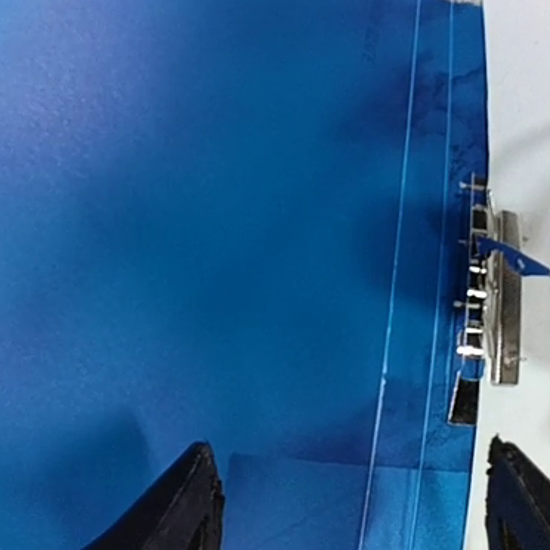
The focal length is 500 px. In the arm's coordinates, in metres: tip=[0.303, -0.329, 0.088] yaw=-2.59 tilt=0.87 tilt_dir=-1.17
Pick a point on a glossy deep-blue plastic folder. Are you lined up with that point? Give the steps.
Glossy deep-blue plastic folder: pixel (184, 126)
Spot straight below the gripper: (319, 452)
Error right in the picture ≈ -0.058 m
Error up in the picture ≈ 0.121 m
Picture right, in the arm's axes = (cos(yaw), sin(yaw)) = (cos(-2.59), sin(-2.59)) = (-0.852, -0.524)
Picture up, in the arm's axes = (-sin(yaw), cos(yaw)) = (0.524, -0.852)
Move = error right * picture right + error up * picture up = -0.058 * (-0.852, -0.524) + 0.121 * (0.524, -0.852) = (0.113, -0.073) m
New position = tip + move = (0.303, -0.329) + (0.113, -0.073) = (0.416, -0.402) m
Length of the move = sqrt(0.113^2 + (-0.073)^2) = 0.135 m
Lined up (within 0.02 m)? 0.135 >= 0.02, so no
